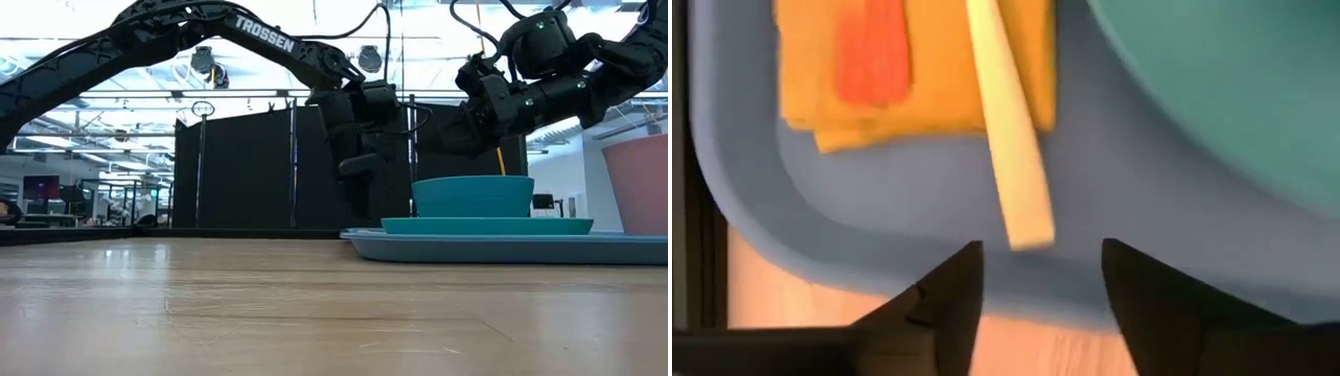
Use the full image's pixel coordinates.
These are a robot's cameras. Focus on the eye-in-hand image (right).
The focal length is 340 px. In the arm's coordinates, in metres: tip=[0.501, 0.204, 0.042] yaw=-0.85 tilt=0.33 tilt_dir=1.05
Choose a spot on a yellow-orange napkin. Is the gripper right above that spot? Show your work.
Yellow-orange napkin: pixel (918, 74)
Going straight down, the gripper lands at: (1041, 241)
Gap right in the picture ≈ -0.049 m
Gap up in the picture ≈ 0.066 m
Picture right, in the arm's axes = (cos(yaw), sin(yaw)) = (cos(-0.85), sin(-0.85)) = (0.660, -0.751)
Picture up, in the arm's axes = (-sin(yaw), cos(yaw)) = (0.751, 0.660)
Move = gap right × picture right + gap up × picture up = -0.049 × (0.660, -0.751) + 0.066 × (0.751, 0.660) = (0.017, 0.080) m
Goal = tip + move = (0.501, 0.204) + (0.017, 0.080) = (0.518, 0.284) m
Length of the move = √(0.017² + 0.080²) = 0.082 m
Lined up (within 0.02 m)? 0.082 ≥ 0.02, so no
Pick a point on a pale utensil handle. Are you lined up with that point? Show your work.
Pale utensil handle: pixel (1011, 147)
Going straight down, the gripper lands at: (1041, 241)
Gap right in the picture ≈ -0.011 m
Gap up in the picture ≈ 0.035 m
Picture right, in the arm's axes = (cos(yaw), sin(yaw)) = (cos(-0.85), sin(-0.85)) = (0.660, -0.751)
Picture up, in the arm's axes = (-sin(yaw), cos(yaw)) = (0.751, 0.660)
Move = gap right × picture right + gap up × picture up = -0.011 × (0.660, -0.751) + 0.035 × (0.751, 0.660) = (0.019, 0.031) m
Goal = tip + move = (0.501, 0.204) + (0.019, 0.031) = (0.520, 0.235) m
Length of the move = √(0.019² + 0.031²) = 0.036 m
Lined up (within 0.02 m)? 0.036 ≥ 0.02, so no
